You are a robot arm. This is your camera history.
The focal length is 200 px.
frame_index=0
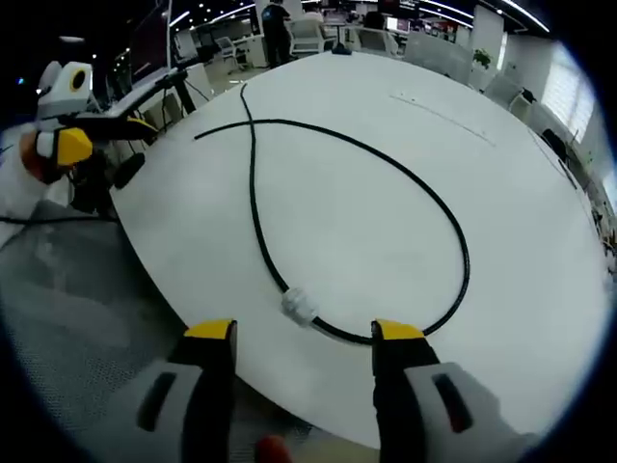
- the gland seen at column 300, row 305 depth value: 15.9cm.
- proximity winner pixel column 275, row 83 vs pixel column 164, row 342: Pixel column 164, row 342.
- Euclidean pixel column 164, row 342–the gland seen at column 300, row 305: 15.0cm.
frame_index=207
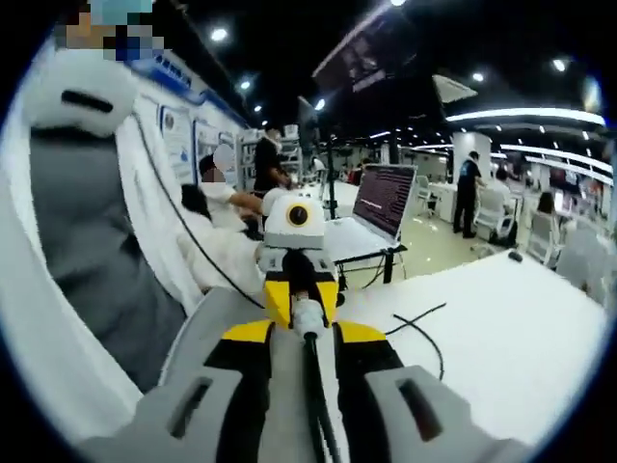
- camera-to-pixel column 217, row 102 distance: 267.3cm.
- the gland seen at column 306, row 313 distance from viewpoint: 13.0cm.
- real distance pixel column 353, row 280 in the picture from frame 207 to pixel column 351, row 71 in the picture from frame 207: 175.5cm.
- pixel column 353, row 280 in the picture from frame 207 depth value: 192.0cm.
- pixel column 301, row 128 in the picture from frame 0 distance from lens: 30.5cm.
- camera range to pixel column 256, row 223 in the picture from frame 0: 21.3cm.
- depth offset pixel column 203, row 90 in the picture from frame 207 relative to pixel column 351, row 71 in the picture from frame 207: 176.6cm.
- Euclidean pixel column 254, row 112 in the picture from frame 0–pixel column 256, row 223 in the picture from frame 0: 28.8cm.
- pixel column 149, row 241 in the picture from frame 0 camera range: 22.2cm.
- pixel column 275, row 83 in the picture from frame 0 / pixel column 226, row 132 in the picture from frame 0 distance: 26.5cm.
